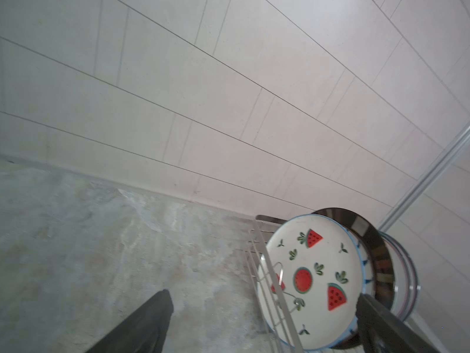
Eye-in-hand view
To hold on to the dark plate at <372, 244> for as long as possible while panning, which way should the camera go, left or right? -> right
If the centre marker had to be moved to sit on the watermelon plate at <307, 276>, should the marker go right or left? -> right
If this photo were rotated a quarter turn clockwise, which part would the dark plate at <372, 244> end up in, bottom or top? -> bottom
